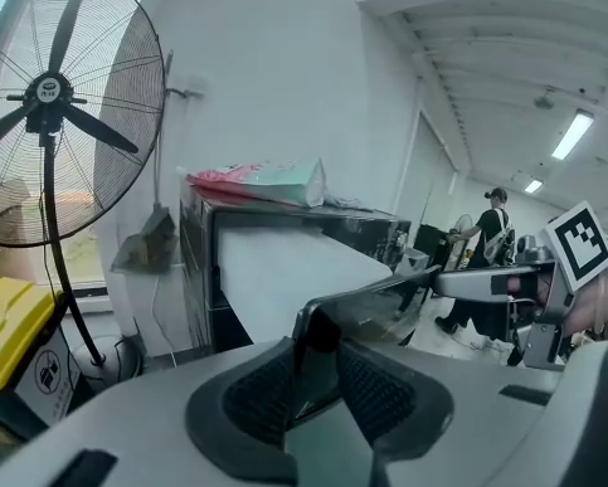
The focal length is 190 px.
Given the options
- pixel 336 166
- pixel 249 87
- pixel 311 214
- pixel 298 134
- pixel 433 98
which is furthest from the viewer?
pixel 433 98

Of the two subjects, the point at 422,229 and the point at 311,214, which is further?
the point at 422,229

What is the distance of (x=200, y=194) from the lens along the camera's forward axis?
0.25 metres

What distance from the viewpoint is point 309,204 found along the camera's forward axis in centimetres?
30.0

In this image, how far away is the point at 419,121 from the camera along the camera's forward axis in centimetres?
197.0

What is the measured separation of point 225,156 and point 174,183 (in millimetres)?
260

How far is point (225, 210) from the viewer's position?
211 mm

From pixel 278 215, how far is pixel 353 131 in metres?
1.28

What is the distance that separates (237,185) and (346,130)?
1.19 meters

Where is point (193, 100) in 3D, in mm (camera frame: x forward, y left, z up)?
(623, 463, 599)

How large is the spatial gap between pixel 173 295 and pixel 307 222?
702mm

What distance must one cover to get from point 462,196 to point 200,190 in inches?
225.35

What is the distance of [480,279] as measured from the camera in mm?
137

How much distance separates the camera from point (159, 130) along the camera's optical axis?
0.52m

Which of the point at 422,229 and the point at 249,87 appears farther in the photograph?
the point at 422,229

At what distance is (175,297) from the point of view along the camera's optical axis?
682 mm

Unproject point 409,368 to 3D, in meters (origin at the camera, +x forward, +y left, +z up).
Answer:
(0.064, -0.044, -0.052)

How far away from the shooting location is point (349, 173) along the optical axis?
134.8 cm

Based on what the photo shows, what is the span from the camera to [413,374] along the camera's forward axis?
5.9 cm

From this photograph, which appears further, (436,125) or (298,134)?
(436,125)

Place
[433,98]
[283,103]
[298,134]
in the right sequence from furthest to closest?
[433,98]
[298,134]
[283,103]

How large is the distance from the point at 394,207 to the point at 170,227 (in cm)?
202.2

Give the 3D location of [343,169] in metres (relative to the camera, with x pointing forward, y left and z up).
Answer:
(1.296, -0.277, 0.534)
